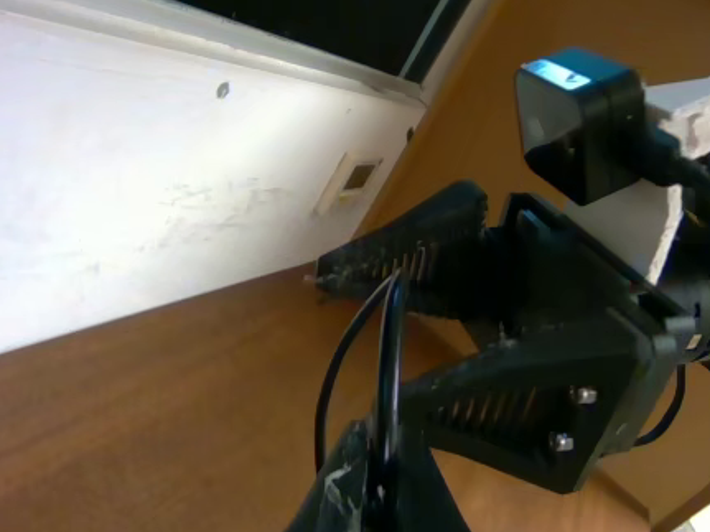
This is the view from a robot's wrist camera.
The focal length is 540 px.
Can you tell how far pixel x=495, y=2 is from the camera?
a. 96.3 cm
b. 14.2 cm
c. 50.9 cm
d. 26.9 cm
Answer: a
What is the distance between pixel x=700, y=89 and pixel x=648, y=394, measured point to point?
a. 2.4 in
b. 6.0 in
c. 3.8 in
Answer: c
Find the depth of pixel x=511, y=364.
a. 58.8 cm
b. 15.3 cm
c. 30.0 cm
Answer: b
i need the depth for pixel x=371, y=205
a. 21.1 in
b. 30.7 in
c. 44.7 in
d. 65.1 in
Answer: c
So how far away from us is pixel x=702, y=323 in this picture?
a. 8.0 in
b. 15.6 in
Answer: a
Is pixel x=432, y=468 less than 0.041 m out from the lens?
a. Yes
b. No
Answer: b
